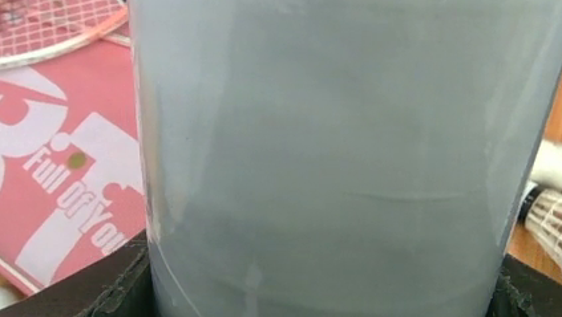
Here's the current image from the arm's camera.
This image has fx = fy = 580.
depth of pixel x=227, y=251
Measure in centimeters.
7.7 cm
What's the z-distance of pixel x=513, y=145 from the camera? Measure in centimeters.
7.1 cm
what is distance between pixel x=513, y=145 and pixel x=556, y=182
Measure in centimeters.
28.6 cm
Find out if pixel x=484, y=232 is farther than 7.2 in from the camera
no
